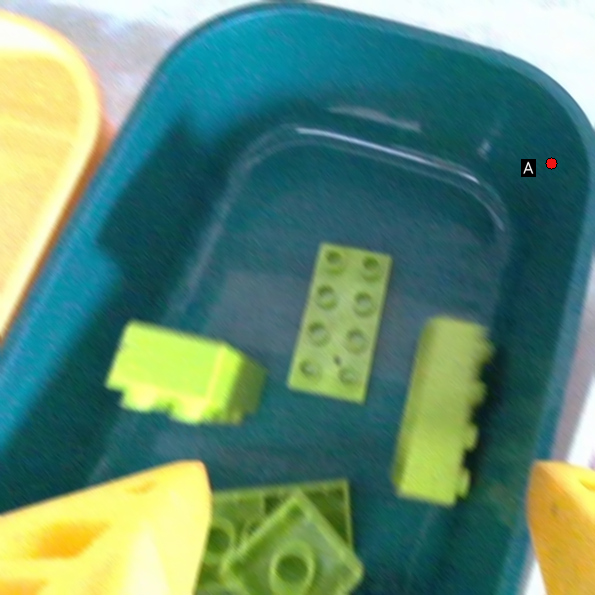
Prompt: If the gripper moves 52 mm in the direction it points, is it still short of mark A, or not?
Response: yes

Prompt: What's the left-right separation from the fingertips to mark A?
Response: The lateral move that lines the hand up with mark A is 69 mm to the right.

